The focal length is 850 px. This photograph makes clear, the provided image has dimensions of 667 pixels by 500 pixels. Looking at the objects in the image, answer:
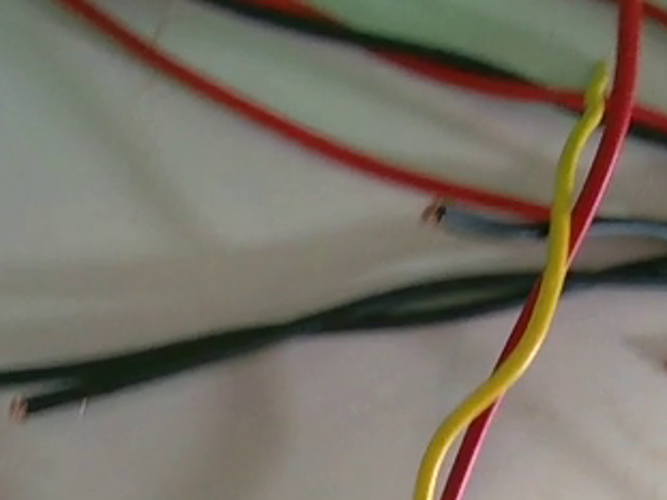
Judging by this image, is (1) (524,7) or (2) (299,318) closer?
(2) (299,318)

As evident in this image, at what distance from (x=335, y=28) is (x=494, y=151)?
1.40 inches

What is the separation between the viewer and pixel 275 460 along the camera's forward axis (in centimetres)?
13.7

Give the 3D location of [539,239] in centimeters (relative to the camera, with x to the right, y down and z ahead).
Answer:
(3.8, -0.2, 15.3)

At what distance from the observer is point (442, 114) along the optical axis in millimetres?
155

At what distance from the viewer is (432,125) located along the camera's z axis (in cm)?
15.5

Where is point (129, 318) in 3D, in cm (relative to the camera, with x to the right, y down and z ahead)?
(-3.2, 1.1, 13.8)

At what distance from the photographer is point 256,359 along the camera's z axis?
140 mm

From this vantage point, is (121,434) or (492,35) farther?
(492,35)

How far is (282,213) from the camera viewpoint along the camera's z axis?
0.15 m

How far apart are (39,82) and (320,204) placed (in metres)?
0.05

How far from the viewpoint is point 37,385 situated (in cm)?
13.3

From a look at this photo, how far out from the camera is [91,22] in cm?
14.7

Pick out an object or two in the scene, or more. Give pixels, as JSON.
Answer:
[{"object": "red cable", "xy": [629, 1]}, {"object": "yellow cable", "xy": [466, 408]}]

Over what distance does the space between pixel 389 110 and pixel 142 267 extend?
0.05 metres

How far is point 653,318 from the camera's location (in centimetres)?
15.4
